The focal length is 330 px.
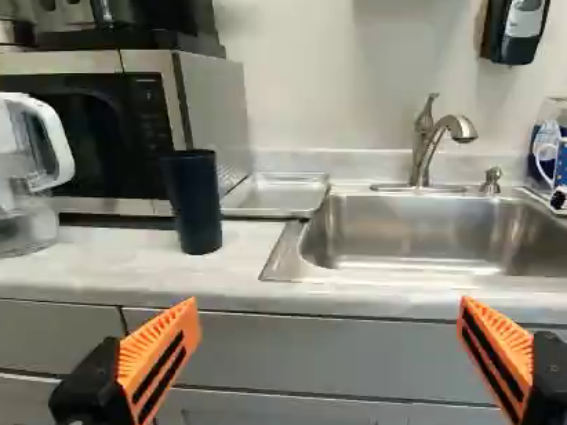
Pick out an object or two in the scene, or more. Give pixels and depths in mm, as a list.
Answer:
- curved silver tap [425,149]: 808 mm
- white counter [120,268]: 569 mm
- white handle [60,142]: 581 mm
- silver metal sink [425,226]: 845 mm

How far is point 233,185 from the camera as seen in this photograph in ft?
2.835

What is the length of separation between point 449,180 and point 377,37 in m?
0.438

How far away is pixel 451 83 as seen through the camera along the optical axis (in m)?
0.875

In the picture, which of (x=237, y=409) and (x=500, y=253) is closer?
(x=237, y=409)

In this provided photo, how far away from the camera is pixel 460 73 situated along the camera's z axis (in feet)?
2.833

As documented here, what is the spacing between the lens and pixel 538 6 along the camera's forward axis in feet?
2.309

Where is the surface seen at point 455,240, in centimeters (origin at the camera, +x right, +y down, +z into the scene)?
(46.2, 7.7, 83.4)

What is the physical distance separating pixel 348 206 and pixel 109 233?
1.790 ft

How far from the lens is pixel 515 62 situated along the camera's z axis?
0.752 metres

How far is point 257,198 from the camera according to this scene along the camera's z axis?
85.3cm

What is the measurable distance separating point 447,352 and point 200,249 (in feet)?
1.417

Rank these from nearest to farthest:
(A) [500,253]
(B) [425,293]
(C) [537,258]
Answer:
(B) [425,293]
(C) [537,258]
(A) [500,253]

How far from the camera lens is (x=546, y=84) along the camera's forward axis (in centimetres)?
81.7

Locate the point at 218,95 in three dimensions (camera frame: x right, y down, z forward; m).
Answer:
(-0.139, -0.252, 0.765)

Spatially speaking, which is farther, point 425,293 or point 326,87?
point 326,87

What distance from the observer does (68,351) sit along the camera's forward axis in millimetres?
560

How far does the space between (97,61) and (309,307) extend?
534 mm
